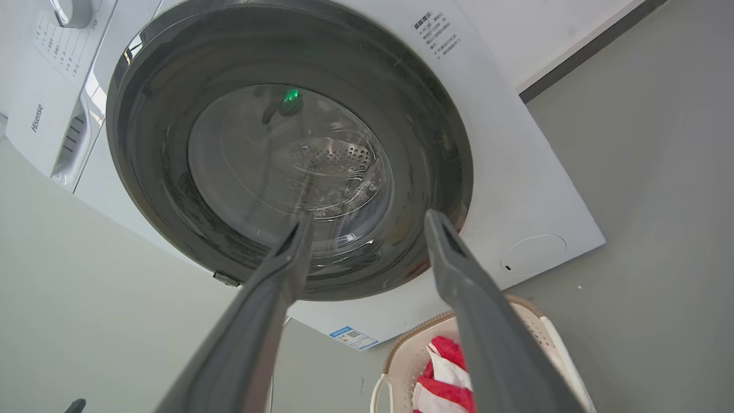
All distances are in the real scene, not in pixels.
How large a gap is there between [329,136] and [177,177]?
23.5 centimetres

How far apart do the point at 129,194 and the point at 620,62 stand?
3.787 ft

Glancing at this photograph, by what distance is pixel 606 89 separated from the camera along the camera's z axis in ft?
2.359

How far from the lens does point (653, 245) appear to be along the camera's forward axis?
458 millimetres

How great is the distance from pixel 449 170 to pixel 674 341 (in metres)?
0.405

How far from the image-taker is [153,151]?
385mm

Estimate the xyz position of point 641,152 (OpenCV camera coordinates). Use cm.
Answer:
(56.8, -10.5, 56.2)

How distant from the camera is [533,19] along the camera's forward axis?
0.792 meters

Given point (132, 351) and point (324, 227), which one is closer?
point (324, 227)

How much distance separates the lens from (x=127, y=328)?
1.098 m

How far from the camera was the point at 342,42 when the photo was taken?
27.3 cm

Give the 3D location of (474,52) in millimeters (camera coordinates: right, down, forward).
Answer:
(122, -168, 314)

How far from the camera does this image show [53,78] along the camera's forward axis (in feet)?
1.240

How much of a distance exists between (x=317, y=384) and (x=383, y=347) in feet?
0.950

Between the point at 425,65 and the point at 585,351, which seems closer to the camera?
the point at 425,65

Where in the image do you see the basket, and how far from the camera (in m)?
(413, 355), 0.556 m

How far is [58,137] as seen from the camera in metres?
0.421

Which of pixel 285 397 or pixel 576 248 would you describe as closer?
pixel 576 248
